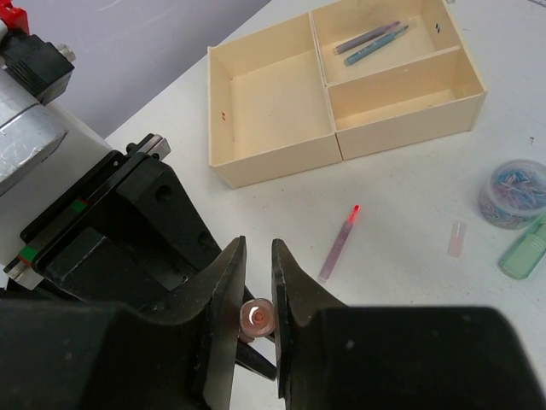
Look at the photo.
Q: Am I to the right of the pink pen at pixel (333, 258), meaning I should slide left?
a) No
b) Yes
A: a
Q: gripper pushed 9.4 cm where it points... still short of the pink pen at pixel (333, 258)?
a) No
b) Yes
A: b
